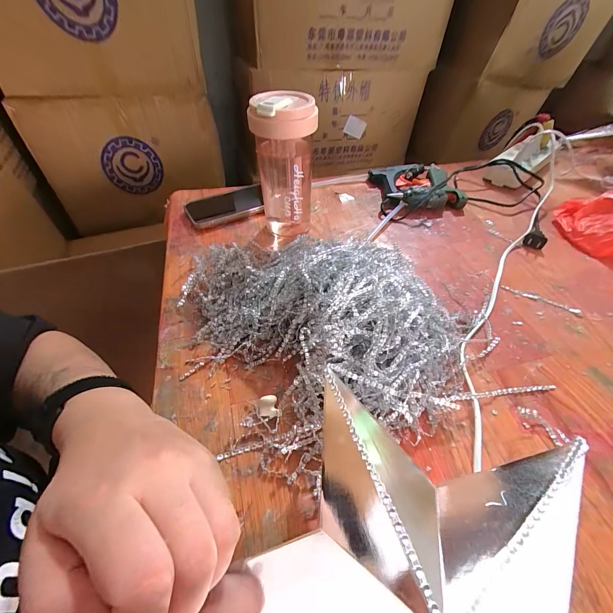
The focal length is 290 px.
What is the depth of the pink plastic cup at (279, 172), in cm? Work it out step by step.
Opposite edges: (282, 90), (282, 238)
Physical span ≈ 20.3 cm
Apparent span = 238 - 90 = 148 px
Distance from the camera = focal length × physical span / apparent span = 290 × 20.3 / 148 = 39.8 cm
